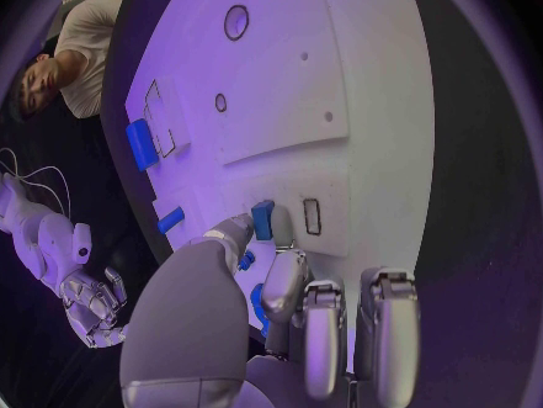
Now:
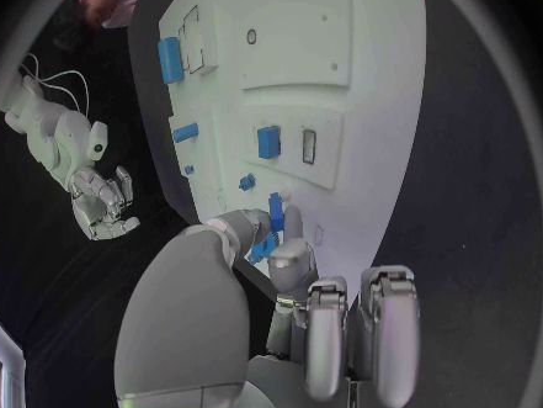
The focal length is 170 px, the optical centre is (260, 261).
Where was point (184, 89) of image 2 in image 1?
[161, 172]
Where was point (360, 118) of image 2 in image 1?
[367, 171]
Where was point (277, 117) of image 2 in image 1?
[269, 190]
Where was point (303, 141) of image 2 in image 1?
[304, 211]
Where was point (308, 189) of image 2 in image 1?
[317, 260]
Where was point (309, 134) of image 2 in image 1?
[310, 203]
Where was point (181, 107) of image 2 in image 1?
[163, 191]
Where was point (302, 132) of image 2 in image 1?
[301, 202]
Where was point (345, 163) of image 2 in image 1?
[356, 225]
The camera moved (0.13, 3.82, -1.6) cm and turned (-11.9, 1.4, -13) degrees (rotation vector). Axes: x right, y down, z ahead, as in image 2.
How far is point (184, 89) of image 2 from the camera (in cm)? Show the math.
In image 1: (161, 172)
Lens distortion: too large to triangulate
Estimated depth ≈ 19.6 cm
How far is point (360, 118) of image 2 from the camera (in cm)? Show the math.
In image 1: (367, 171)
Lens distortion: too large to triangulate
Estimated depth ≈ 9.5 cm
